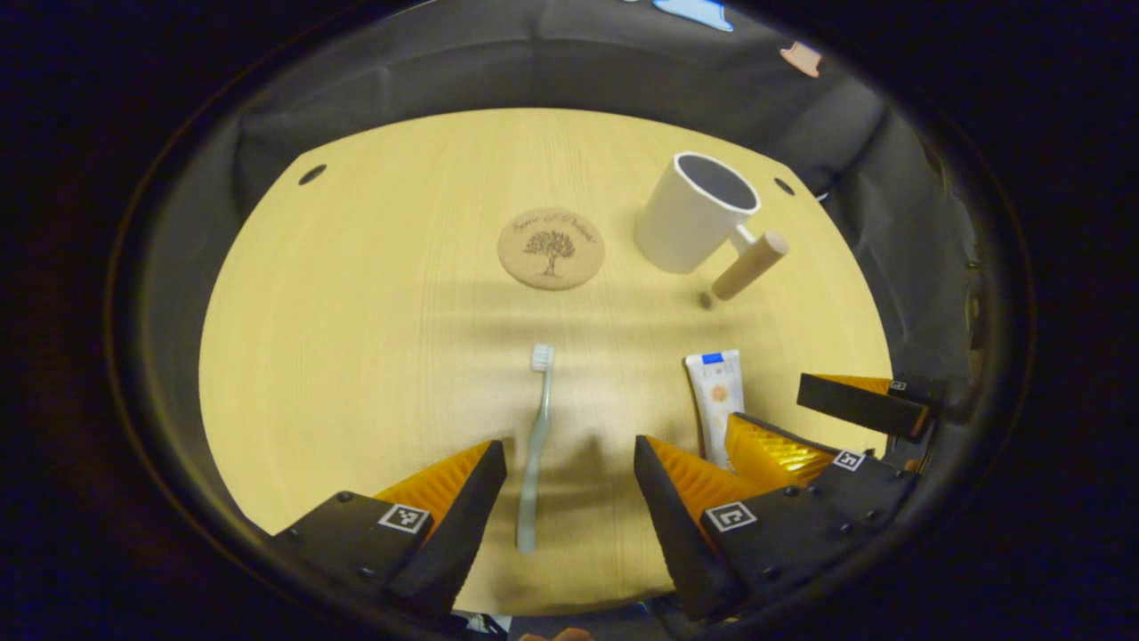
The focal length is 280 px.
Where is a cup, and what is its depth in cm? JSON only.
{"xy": [701, 206], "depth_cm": 15.9}
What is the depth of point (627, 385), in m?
0.198
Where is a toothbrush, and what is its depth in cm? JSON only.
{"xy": [544, 350], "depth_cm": 19.4}
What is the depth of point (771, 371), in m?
0.222
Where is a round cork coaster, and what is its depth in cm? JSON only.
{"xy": [552, 246], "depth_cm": 22.0}
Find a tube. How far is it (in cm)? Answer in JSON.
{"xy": [714, 368], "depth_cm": 20.1}
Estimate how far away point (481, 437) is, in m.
0.170
